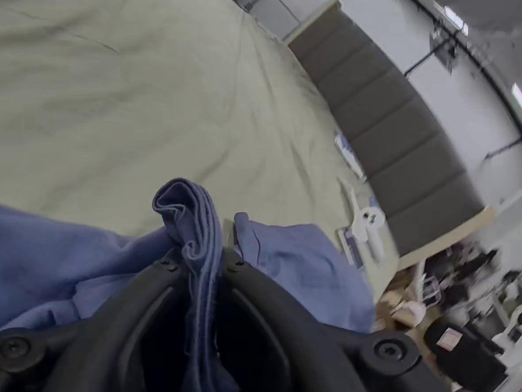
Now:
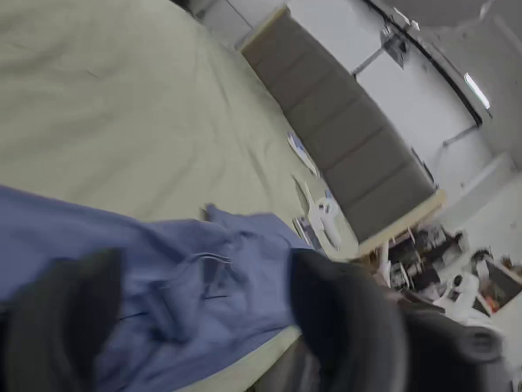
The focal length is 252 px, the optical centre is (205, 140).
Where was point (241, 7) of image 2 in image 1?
[289, 2]
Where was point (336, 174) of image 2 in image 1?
[382, 181]
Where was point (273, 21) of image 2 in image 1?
[323, 16]
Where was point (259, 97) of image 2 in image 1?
[307, 92]
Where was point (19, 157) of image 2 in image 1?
[4, 136]
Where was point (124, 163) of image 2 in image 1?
[137, 153]
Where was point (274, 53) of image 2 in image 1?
[324, 47]
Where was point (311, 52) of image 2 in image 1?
[362, 47]
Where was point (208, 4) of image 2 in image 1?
out of view
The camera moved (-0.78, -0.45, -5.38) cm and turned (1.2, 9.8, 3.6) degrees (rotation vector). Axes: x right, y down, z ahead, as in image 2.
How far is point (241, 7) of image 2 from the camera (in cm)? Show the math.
Match in image 1: (289, 2)
Lens distortion: too large to triangulate
Depth ≈ 295.0 cm
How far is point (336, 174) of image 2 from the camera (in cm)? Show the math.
Match in image 1: (382, 181)
Lens distortion: too large to triangulate
Depth ≈ 89.4 cm
